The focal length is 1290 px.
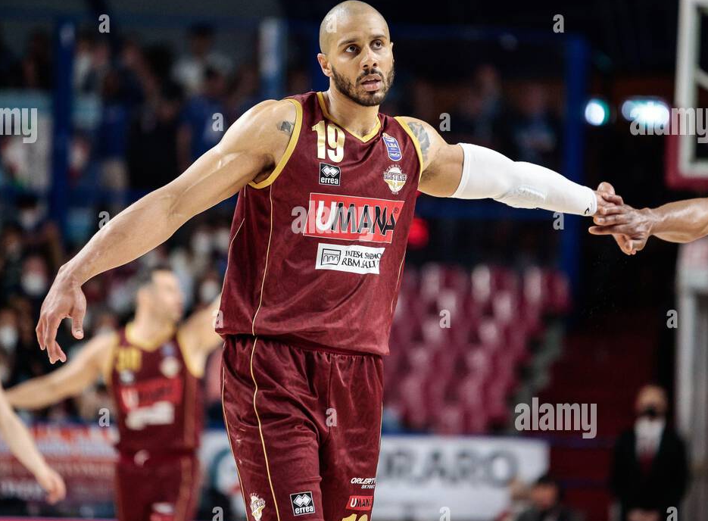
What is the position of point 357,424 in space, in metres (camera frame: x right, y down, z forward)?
(0.01, 0.61, 4.84)

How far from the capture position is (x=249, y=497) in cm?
469

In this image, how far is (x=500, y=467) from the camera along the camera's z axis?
11.3 m

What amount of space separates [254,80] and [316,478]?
10.4m

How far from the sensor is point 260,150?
186 inches

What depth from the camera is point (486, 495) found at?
444 inches

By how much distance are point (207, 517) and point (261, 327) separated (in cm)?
637

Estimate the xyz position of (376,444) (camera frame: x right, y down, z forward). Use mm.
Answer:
(86, 697, 4910)

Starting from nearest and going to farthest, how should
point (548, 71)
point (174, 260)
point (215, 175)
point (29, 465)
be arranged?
point (215, 175)
point (29, 465)
point (174, 260)
point (548, 71)

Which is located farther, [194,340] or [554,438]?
[554,438]

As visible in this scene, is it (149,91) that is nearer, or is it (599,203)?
(599,203)

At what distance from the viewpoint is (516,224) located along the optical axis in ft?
52.0

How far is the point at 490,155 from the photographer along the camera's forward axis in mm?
5333

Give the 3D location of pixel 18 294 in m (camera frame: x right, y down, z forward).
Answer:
(-3.24, 0.33, 12.43)

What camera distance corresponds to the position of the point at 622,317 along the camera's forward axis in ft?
51.1

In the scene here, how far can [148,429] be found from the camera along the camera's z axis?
28.0ft

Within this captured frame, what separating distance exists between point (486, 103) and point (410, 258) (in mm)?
1930

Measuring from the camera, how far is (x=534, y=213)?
1332 centimetres

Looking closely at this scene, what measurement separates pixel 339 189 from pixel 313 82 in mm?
9446

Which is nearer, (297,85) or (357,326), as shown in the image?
(357,326)

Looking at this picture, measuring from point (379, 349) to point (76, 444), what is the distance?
260 inches

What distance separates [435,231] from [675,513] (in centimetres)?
517

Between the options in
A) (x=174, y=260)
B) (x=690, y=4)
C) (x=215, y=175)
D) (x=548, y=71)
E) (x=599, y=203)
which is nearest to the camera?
(x=215, y=175)
